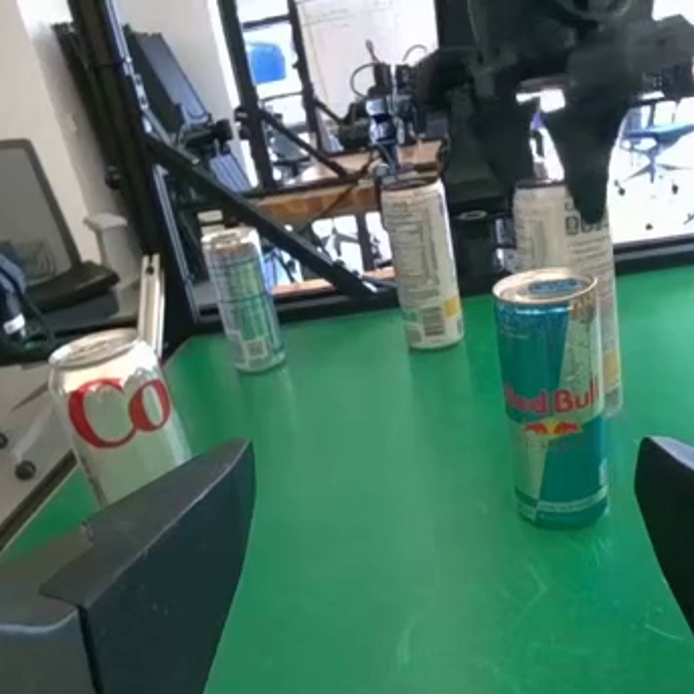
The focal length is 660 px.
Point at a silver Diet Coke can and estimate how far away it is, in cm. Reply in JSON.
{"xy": [108, 385], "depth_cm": 37.5}
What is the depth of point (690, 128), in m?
3.39
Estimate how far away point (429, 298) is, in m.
0.62
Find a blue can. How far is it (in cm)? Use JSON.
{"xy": [549, 322], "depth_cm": 31.4}
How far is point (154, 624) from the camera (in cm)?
7.2
